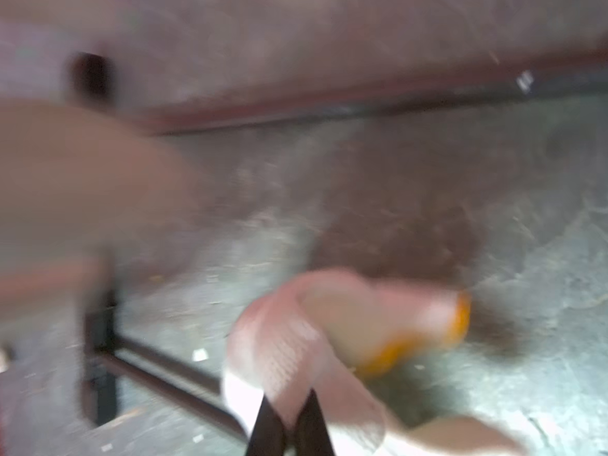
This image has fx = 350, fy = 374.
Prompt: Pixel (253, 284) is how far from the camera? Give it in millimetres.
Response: 235 millimetres

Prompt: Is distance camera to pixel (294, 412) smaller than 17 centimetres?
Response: yes

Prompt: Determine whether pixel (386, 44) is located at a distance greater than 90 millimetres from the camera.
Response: yes

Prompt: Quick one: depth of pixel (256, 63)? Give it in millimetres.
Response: 217 millimetres

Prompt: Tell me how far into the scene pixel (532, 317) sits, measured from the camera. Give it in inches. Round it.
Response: 6 inches

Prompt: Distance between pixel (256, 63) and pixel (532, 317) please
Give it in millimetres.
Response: 195 millimetres

